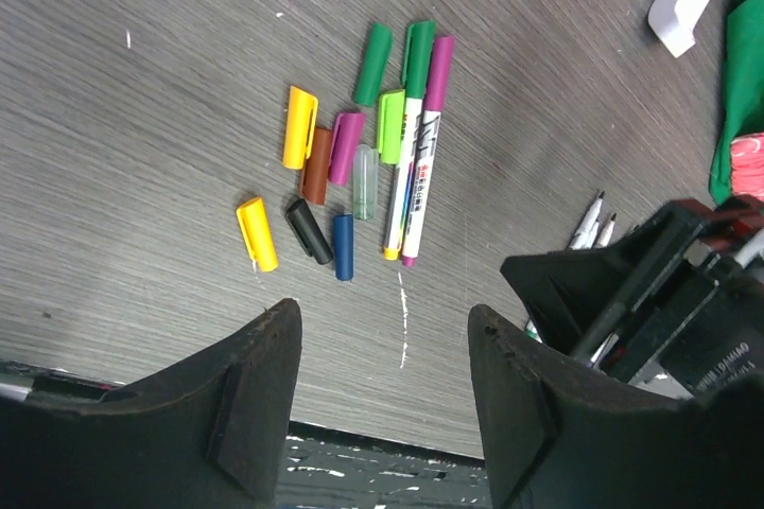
> Robot, is the yellow pen cap @ (250, 211) under 2 inches from your finger tips? True or false?
false
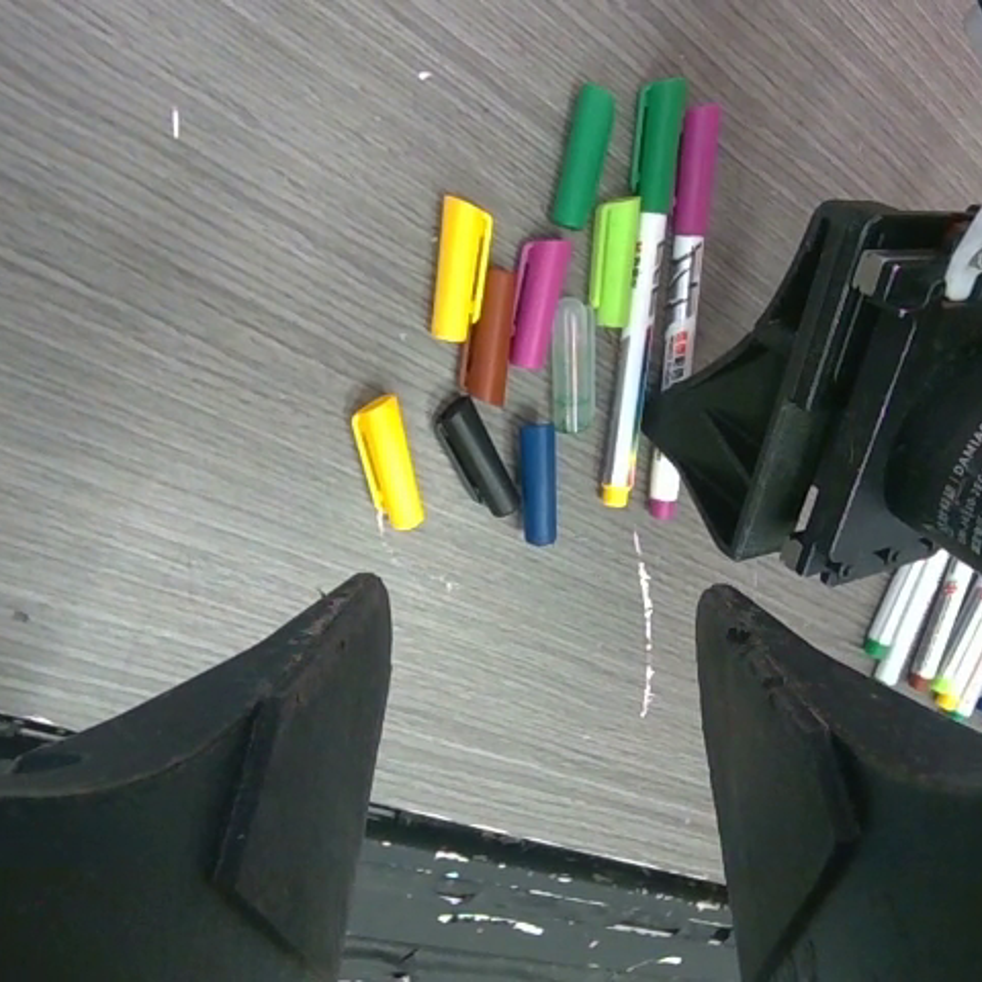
> Robot, is the yellow pen cap @ (377, 424) under 2 inches from your finger tips? True or false?
false
